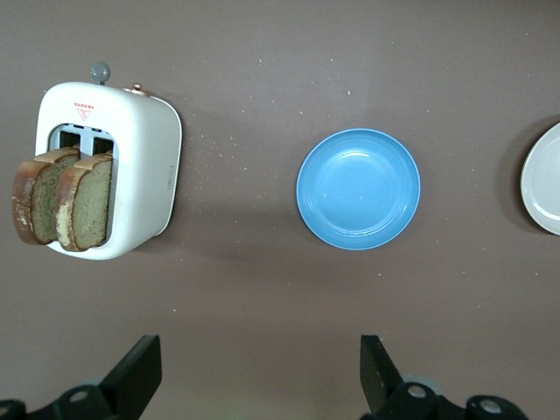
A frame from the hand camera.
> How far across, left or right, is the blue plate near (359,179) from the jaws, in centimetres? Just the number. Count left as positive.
-13.5
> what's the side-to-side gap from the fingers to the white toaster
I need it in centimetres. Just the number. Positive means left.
20.8
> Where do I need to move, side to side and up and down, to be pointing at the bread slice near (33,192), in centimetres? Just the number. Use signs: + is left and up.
25.1, 6.7
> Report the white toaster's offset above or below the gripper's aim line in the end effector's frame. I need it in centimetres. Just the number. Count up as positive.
15.5
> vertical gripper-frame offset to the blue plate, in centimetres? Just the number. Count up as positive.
8.3
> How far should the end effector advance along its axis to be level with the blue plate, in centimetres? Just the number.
40.3
